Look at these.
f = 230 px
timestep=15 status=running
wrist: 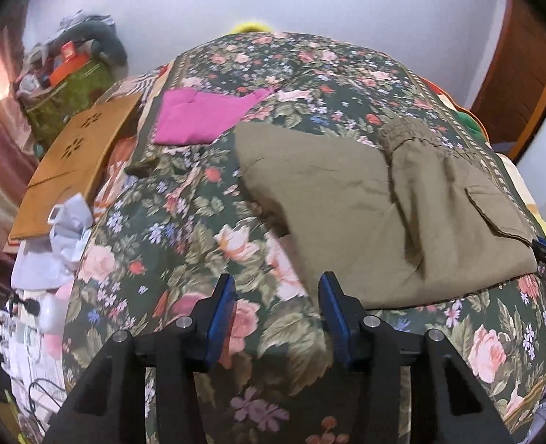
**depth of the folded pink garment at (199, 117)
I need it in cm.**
Approximately 37.7 centimeters.

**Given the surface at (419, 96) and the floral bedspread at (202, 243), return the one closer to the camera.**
Going with the floral bedspread at (202, 243).

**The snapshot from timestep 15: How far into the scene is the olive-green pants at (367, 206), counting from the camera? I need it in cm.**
About 14.3 centimeters.

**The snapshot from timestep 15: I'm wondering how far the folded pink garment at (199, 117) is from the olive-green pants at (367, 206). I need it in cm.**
~36.2 centimeters

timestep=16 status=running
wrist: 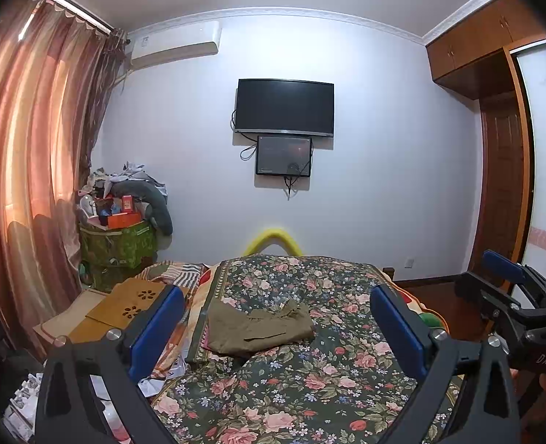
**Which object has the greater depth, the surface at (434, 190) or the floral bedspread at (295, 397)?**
Farther: the surface at (434, 190)

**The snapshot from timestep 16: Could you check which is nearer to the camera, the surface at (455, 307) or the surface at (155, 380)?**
Should be the surface at (155, 380).

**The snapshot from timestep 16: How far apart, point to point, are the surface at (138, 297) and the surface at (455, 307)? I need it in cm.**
The distance is about 233.6 centimeters.

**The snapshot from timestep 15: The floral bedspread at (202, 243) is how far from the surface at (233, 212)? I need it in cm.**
I'd say 4.2 centimeters.

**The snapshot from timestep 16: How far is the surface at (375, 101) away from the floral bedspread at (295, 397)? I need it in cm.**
194.8 centimeters

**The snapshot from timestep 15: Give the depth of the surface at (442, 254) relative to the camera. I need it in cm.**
10.3 centimeters, roughly.

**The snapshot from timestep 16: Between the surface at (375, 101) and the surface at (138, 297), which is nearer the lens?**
The closer one is the surface at (138, 297).

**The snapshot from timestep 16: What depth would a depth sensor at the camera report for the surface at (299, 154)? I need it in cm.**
Close to 155.1 centimeters.

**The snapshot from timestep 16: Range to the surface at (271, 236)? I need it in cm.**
173.6 centimeters or so.

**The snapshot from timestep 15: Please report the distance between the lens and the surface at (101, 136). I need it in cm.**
41.9 centimeters from the camera.

